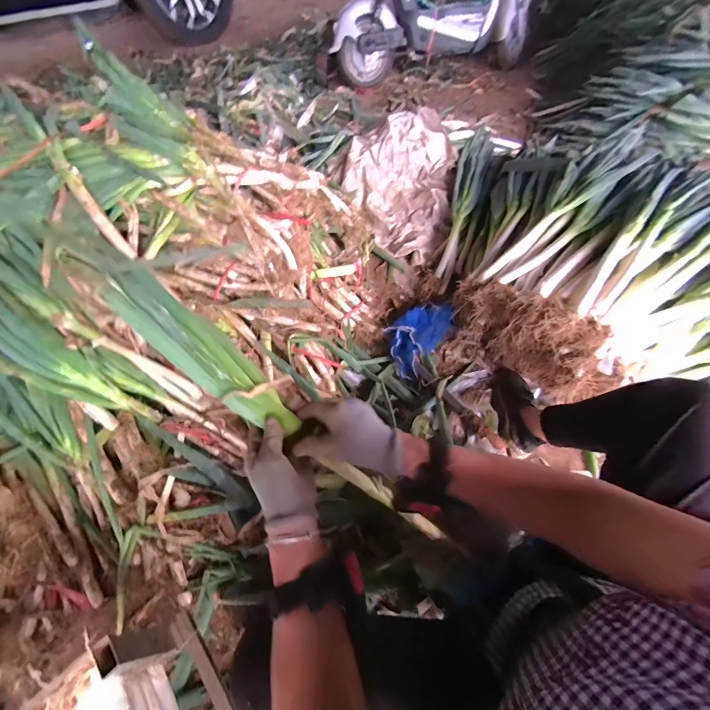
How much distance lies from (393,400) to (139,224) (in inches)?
30.99

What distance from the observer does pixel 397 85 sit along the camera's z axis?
193.7 cm

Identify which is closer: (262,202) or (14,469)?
(14,469)

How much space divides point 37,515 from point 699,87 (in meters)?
2.652

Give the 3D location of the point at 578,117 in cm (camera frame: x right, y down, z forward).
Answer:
(111.1, -118.2, 155.8)

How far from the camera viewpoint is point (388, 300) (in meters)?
1.050

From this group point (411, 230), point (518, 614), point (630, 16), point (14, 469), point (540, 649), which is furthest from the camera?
point (630, 16)

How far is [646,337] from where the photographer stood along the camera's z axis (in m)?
0.830

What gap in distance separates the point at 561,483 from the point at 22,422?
995 mm

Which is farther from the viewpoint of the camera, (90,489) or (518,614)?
(90,489)

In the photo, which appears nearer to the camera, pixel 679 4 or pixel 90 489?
pixel 90 489

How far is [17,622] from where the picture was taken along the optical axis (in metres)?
0.596

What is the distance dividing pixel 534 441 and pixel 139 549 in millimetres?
887

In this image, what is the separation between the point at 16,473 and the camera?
657 millimetres

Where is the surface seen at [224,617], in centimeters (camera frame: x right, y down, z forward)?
(-27.1, 54.6, 65.1)

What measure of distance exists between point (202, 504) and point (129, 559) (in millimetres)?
148

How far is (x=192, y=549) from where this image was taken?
680 millimetres

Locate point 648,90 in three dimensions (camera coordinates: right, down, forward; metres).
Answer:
(1.263, -1.137, 1.345)

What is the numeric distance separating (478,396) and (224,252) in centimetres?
76.5

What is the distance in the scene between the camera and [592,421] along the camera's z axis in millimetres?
622

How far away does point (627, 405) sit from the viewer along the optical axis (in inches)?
22.08

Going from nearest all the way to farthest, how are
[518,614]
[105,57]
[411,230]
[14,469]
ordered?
1. [518,614]
2. [14,469]
3. [105,57]
4. [411,230]

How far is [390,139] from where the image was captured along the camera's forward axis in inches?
50.72
